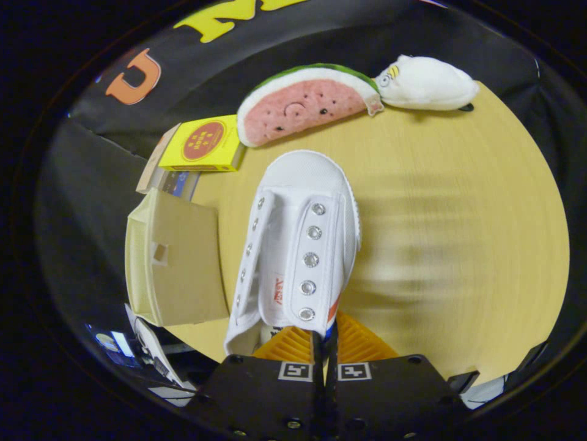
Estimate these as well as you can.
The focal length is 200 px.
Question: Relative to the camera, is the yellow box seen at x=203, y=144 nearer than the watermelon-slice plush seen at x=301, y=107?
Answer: Nope.

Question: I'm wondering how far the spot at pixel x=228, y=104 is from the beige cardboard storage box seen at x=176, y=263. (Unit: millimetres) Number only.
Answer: 608

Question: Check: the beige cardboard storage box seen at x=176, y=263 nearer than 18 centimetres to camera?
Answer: Nope.

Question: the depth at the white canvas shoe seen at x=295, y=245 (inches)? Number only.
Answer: 4.7

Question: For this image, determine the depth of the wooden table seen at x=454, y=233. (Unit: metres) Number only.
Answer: 0.192

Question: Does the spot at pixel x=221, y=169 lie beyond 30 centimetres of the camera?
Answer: Yep.

